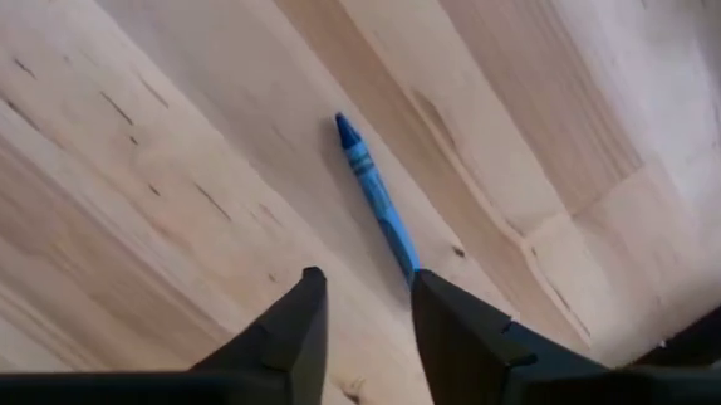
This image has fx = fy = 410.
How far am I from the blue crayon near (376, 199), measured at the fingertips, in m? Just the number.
0.058
